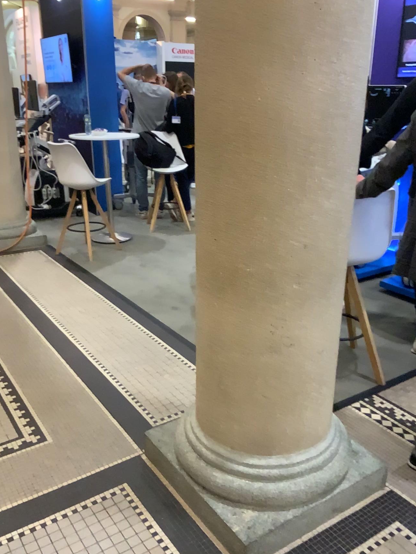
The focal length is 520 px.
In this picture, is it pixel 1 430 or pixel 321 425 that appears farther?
pixel 1 430

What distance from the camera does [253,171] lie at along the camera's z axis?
60.1 inches

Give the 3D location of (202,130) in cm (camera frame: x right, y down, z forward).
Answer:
(-2, -45, 160)

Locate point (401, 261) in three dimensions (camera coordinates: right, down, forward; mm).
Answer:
(741, -61, 1995)

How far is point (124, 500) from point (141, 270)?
280 centimetres

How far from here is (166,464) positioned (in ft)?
6.98

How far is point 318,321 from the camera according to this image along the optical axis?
1720 millimetres

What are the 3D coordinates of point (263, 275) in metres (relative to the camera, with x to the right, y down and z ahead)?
(0.17, 0.00, 1.63)

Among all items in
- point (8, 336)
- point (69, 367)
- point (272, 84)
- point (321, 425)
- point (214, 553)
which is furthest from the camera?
point (8, 336)

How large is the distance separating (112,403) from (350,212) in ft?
5.23

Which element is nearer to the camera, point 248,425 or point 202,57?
point 202,57

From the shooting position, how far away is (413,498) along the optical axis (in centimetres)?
202

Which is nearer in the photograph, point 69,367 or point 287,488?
point 287,488

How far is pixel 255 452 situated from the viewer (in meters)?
1.85

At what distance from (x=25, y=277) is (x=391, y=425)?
327 cm

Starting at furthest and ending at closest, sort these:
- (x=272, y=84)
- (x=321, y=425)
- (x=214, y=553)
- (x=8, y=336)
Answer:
(x=8, y=336) → (x=321, y=425) → (x=214, y=553) → (x=272, y=84)

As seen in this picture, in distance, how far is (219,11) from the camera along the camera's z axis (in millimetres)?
1443

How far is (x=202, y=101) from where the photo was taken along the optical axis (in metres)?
1.56

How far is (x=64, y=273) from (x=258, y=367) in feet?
10.5

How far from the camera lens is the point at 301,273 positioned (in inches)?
64.2

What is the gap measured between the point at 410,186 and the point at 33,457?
1924 mm

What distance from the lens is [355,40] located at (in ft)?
4.89

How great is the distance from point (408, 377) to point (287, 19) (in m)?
2.10
